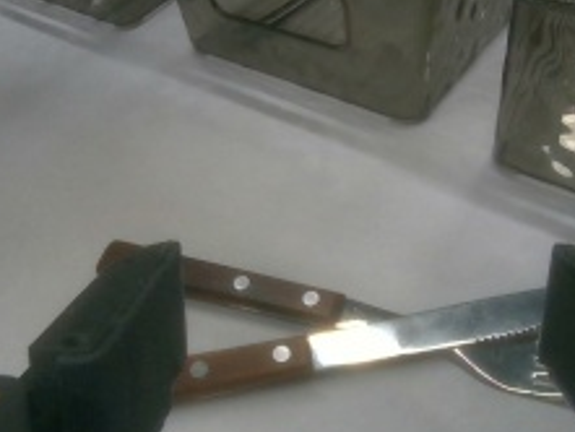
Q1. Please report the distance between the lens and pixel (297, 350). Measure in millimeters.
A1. 182 millimeters

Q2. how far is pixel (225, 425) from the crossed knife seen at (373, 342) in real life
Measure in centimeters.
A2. 5.5 centimeters

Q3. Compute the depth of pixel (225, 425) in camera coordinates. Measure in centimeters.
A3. 18.1 centimeters

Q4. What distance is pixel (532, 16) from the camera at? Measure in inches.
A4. 7.2 inches

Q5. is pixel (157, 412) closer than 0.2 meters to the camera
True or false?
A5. true

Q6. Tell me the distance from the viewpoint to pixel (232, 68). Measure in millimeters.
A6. 315 millimeters

